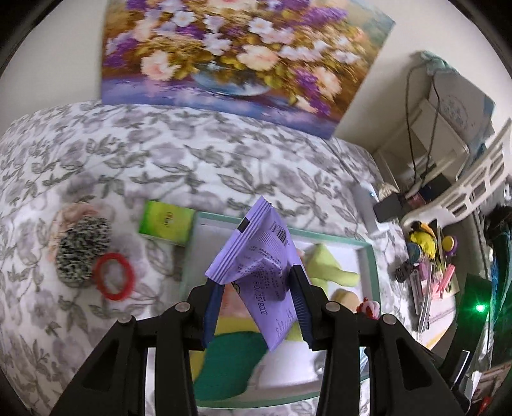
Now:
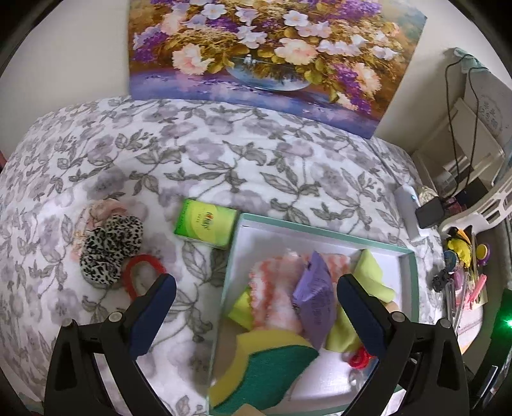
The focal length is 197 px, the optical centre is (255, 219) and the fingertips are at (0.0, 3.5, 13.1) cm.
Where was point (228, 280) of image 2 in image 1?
[186, 275]
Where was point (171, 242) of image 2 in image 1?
[137, 241]
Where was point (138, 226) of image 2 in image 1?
[106, 227]
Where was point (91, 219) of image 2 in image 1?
[64, 221]
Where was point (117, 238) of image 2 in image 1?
[87, 238]
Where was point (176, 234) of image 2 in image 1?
[140, 233]
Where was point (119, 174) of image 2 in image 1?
[89, 178]
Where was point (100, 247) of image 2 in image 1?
[72, 247]
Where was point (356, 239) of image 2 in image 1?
[311, 234]
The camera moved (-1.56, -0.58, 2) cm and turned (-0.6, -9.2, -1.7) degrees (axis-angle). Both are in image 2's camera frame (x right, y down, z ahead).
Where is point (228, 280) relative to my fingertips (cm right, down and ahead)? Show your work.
Same point in image 1: (186, 275)
Lens distortion: too large to triangulate
Depth by eye: about 18.9 cm
Right of the camera: about -2.7 cm
Down from the camera: about 6.1 cm
From the fingertips = (right, down, depth) - fingertips = (-2.7, 6.1, 18.9) - (0.0, 3.5, 13.1) = (-2.7, 2.6, 5.8) cm
Is that point where the fingertips would close? no
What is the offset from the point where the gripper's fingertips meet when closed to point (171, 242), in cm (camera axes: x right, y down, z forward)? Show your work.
Same point in image 1: (137, 241)
Lens distortion: too large to triangulate
Depth by eye: about 22.1 cm
Right of the camera: about -10.1 cm
Down from the camera: about 2.8 cm
From the fingertips = (right, down, depth) - fingertips = (-10.1, 2.8, 22.1) - (0.0, 3.5, 13.1) = (-10.1, -0.7, 9.0) cm
Is that point where the fingertips would close? no
